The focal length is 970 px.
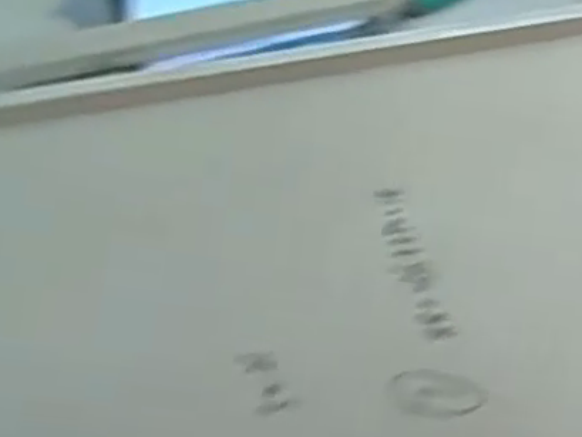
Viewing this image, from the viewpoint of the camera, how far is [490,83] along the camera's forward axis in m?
0.750

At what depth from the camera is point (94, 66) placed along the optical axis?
84.5cm

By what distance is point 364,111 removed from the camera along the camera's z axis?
0.742 meters

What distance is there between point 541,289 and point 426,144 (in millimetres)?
166

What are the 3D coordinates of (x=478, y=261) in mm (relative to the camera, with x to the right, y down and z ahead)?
(124, 28, 624)

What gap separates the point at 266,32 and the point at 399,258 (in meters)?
0.297

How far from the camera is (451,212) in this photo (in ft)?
2.177

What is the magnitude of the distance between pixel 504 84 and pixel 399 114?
89mm

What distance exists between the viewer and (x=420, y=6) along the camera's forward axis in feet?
2.761

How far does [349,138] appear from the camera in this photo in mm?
732

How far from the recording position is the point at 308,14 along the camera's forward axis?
0.854 metres

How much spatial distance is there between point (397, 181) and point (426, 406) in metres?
0.190

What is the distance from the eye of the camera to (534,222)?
2.124 ft

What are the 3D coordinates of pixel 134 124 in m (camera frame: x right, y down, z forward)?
(-0.115, -0.071, 0.785)

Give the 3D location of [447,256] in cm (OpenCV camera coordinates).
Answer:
(10.4, 2.5, 63.0)

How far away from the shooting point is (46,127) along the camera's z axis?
79.7 cm
